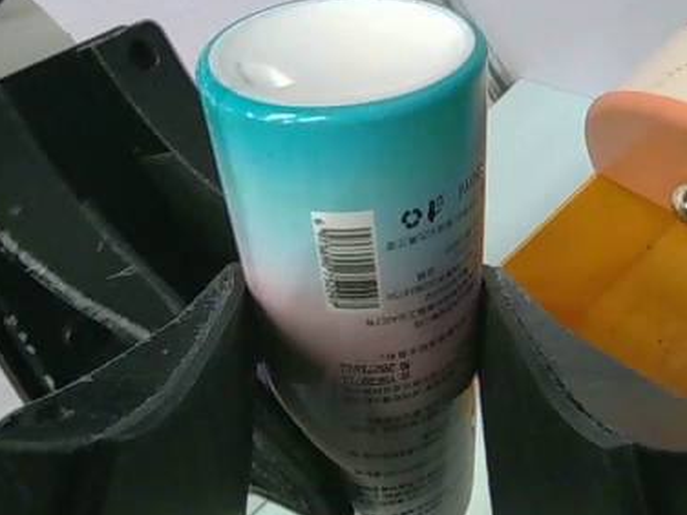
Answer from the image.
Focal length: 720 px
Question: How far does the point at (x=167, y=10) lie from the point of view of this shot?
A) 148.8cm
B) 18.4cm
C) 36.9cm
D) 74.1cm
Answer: D

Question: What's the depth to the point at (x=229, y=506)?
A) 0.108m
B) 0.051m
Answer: A

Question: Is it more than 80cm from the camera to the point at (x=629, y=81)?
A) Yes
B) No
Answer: B

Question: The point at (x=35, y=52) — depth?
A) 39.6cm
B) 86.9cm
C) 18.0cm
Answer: C

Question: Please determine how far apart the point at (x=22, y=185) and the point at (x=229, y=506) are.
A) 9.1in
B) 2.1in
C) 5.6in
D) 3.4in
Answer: D

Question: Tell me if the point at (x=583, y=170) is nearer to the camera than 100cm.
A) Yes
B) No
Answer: A

